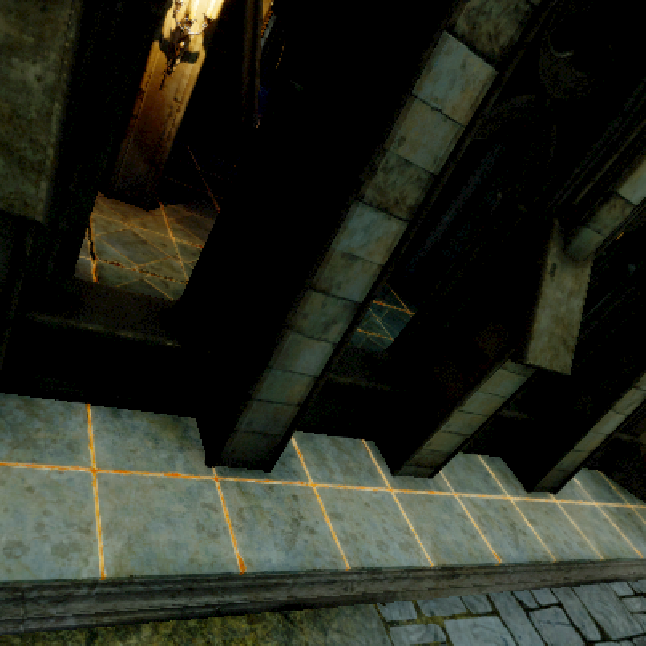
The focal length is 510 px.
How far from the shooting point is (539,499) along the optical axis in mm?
7565

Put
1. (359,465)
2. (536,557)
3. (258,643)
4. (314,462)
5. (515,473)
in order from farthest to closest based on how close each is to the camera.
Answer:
(515,473) → (536,557) → (359,465) → (314,462) → (258,643)

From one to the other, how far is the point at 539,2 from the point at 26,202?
3315mm

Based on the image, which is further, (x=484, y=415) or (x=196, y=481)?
(x=484, y=415)

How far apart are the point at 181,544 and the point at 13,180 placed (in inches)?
110

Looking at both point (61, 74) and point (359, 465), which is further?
point (359, 465)

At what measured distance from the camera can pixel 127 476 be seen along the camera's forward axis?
13.0 ft

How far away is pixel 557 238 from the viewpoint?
5.30 m

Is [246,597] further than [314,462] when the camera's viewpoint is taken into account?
No

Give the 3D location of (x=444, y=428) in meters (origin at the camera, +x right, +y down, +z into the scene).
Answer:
(1.31, 1.21, 5.83)

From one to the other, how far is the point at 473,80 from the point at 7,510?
427 centimetres

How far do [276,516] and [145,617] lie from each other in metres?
1.48

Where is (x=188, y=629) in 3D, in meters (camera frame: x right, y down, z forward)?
(-1.01, 2.31, 3.50)

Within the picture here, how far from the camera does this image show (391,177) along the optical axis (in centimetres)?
385

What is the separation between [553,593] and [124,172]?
756cm

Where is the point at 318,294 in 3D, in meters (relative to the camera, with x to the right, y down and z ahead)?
(-0.06, -0.20, 4.10)

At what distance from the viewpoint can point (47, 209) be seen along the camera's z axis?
261 cm

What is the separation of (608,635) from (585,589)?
2.05 feet

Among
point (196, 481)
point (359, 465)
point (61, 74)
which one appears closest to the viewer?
point (61, 74)

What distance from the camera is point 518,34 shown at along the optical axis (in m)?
3.74

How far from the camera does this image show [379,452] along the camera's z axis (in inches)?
248

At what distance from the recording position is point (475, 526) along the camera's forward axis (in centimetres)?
613

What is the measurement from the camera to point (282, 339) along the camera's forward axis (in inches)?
164
